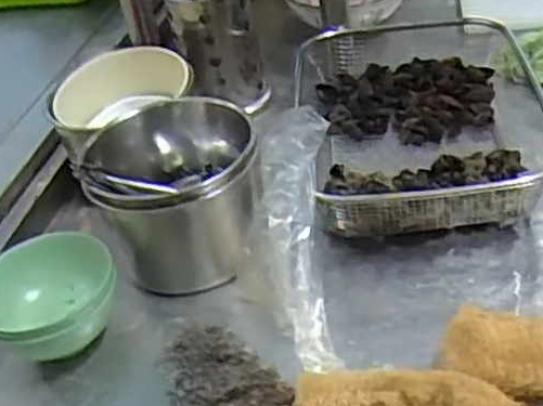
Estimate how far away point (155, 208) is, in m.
0.66
